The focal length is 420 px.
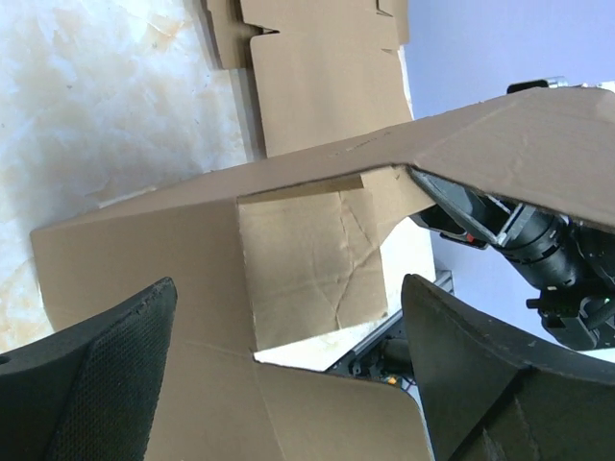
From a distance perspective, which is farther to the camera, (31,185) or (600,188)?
(31,185)

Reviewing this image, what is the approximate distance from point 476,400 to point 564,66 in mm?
792

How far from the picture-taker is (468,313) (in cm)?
10.6

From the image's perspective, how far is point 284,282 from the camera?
157mm

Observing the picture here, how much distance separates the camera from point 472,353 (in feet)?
0.30

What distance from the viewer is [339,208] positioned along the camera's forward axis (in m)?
0.17

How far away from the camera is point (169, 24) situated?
42.0 cm

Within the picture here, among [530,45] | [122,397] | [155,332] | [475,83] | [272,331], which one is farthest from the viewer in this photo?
[475,83]

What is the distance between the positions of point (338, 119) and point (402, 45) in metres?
0.33

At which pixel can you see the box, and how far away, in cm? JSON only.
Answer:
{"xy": [194, 250], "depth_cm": 16.7}

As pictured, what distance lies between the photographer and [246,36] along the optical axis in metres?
0.48

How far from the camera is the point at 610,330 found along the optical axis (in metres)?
0.38

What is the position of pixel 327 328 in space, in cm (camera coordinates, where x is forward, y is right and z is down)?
(16.7, 0.8, 3.9)

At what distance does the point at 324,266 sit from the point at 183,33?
14.79 inches

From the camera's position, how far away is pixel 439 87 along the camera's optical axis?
0.84 meters

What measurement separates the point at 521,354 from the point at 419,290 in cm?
5.1

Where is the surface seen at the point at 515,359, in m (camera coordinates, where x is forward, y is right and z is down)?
(0.077, 0.038, 0.024)

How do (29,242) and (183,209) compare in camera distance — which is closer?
(183,209)
